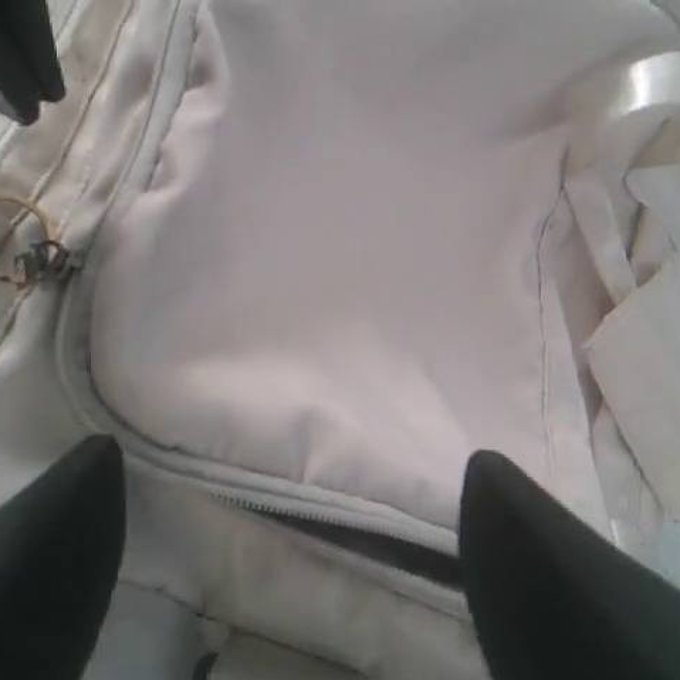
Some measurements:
The bag at x=345, y=247 is positioned to the gripper's right.
Along the gripper's pointing direction, the bag at x=345, y=247 lies ahead of the fingertips by 17.0 cm.
